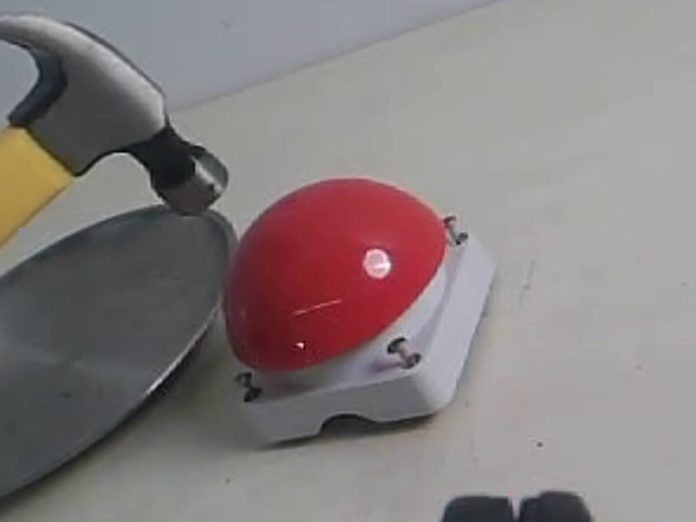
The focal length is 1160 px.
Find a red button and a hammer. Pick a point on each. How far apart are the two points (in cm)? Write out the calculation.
Red button: pixel (337, 257), depth ≈ 41.3 cm
Hammer: pixel (92, 104), depth ≈ 42.1 cm
Gap in the image plane ≈ 10.5 cm
Depth gap = 42.1 − 41.3 = 0.8 cm
Straight-line distance = √(gap in the image plane² + depth gap²) = √(10.5² + 0.8²) = 10.5 cm
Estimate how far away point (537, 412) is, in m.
0.40
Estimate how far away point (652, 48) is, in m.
0.58
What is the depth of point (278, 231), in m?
0.43
